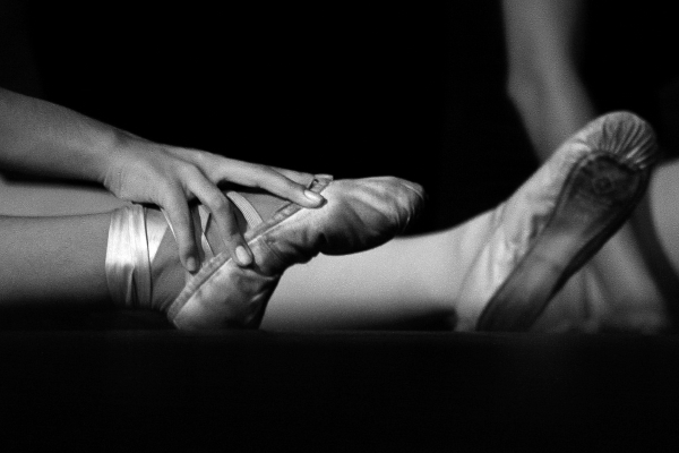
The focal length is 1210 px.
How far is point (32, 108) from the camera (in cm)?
97.7
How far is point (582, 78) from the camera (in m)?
1.544
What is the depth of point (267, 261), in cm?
91.5
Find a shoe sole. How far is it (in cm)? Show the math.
Position in the image: (567, 238)
Edge pixels: (495, 328), (626, 165)
Span in the image = √((626 − 495)² + (328 − 165)²) = 209 px
True span ≈ 18.4 cm
Distance from the camera = focal length × true span ÷ span in the image = 1210 × 18.4 ÷ 209 = 106.5 cm
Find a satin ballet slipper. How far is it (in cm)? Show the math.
Position in the image: (268, 247)
Edge pixels: (112, 292), (422, 197)
Span in the image = √((422 − 112)² + (292 − 197)²) = 324 px
True span ≈ 24.5 cm
Distance from the camera = focal length × true span ÷ span in the image = 1210 × 24.5 ÷ 324 = 91.5 cm
